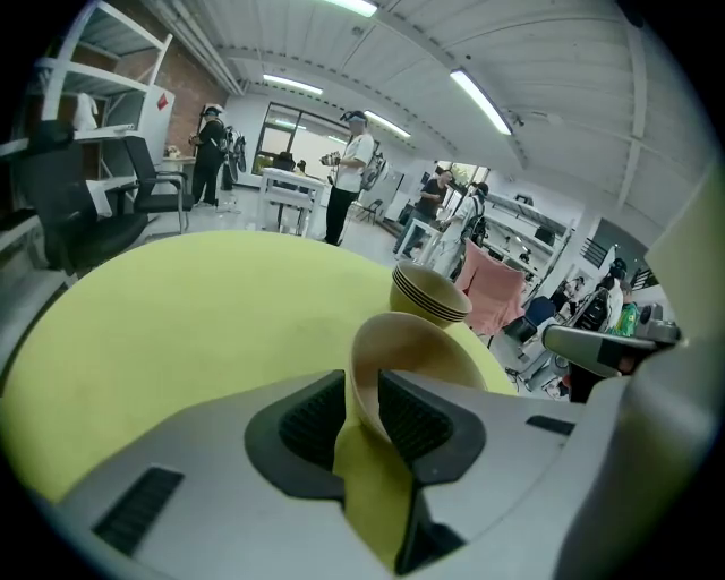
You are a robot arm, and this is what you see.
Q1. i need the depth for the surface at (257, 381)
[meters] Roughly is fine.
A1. 0.12

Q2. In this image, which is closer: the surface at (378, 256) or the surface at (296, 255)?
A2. surface at (296, 255)

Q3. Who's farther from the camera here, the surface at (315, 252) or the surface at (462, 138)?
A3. surface at (462, 138)

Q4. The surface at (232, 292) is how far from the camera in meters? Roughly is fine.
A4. 0.18

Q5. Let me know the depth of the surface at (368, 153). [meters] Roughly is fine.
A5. 1.51

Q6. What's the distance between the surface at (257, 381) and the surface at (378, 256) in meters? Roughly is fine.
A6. 2.78

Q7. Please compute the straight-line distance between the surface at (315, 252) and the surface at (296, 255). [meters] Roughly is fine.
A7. 0.05

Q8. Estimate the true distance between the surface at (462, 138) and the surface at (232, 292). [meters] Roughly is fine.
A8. 5.02

